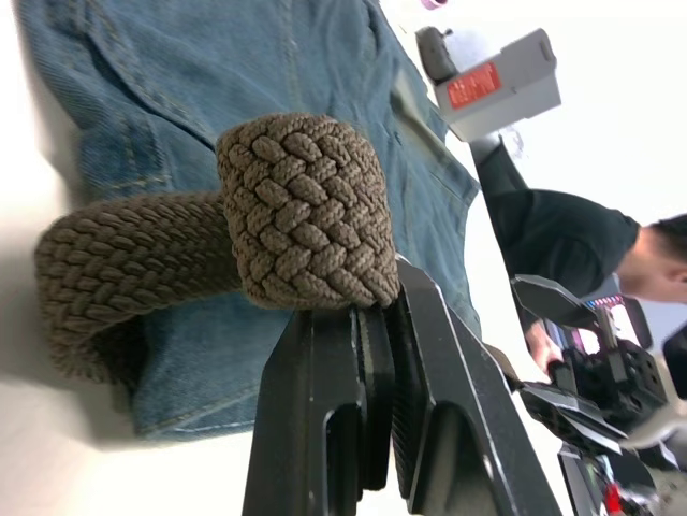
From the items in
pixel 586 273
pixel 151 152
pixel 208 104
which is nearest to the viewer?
pixel 151 152

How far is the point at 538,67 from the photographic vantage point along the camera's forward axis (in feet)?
2.07

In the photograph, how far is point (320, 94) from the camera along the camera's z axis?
29.9cm

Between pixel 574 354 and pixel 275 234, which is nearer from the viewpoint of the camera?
pixel 275 234

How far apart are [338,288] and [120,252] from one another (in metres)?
0.06

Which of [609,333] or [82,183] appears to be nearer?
[82,183]

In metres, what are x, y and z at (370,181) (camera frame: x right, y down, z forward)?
(0.005, -0.013, 0.074)

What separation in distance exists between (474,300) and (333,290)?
0.46 meters

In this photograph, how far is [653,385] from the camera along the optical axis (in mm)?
263

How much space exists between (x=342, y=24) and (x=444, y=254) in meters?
0.23

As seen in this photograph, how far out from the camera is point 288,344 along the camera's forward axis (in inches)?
2.59

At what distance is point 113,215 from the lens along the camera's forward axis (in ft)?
0.31

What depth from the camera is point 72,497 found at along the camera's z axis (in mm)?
111

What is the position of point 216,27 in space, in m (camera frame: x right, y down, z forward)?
(-0.064, -0.118, 0.218)

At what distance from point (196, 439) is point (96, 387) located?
0.04m

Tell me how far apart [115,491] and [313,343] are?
0.10 m

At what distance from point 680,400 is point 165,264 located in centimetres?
31.4

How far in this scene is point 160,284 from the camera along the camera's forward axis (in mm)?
97

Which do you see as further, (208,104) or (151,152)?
(208,104)

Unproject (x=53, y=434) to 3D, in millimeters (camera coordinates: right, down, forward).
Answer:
(-77, 48, 112)

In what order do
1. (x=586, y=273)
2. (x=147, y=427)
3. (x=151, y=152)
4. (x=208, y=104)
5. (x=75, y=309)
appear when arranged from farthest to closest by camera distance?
(x=586, y=273) > (x=208, y=104) > (x=151, y=152) > (x=147, y=427) > (x=75, y=309)

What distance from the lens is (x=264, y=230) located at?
0.07 m

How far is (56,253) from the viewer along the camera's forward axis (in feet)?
0.30
